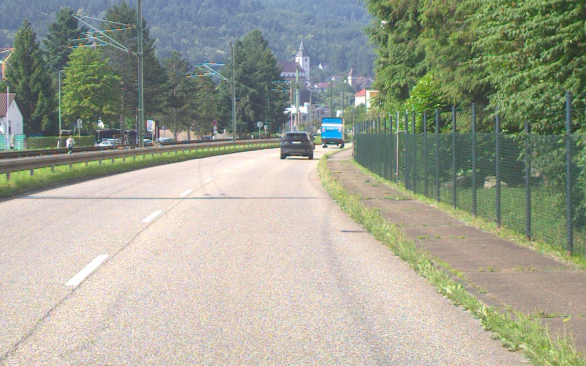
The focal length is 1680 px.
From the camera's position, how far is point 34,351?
11.5 meters

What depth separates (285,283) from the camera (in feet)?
55.4

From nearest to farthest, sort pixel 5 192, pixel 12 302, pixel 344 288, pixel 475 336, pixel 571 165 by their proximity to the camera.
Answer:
pixel 475 336
pixel 12 302
pixel 344 288
pixel 571 165
pixel 5 192

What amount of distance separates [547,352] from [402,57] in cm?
4369

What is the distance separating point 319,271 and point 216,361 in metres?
7.20

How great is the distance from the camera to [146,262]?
19291 millimetres

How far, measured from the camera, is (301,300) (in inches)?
597

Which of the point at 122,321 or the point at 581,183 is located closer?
the point at 122,321

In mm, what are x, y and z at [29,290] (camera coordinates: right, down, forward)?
(-2495, 1012, 15784)

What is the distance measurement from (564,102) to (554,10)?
125cm

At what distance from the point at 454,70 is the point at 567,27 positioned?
1604 cm

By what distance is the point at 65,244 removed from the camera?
21894 mm

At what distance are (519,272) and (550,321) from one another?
4227 millimetres

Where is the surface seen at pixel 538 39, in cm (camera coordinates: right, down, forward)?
(307, -179, 2116)

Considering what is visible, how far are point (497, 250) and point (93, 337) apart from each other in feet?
29.0

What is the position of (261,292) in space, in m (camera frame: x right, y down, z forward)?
(-0.30, 1.03, 15.95)

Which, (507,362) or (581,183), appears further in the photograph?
(581,183)

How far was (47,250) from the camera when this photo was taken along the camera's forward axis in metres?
20.8

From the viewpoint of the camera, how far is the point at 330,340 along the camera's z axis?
1233 centimetres

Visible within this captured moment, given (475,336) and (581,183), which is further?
(581,183)

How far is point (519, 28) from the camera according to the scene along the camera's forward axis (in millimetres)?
21039

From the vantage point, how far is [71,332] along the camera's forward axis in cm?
1256

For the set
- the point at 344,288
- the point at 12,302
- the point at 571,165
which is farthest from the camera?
the point at 571,165
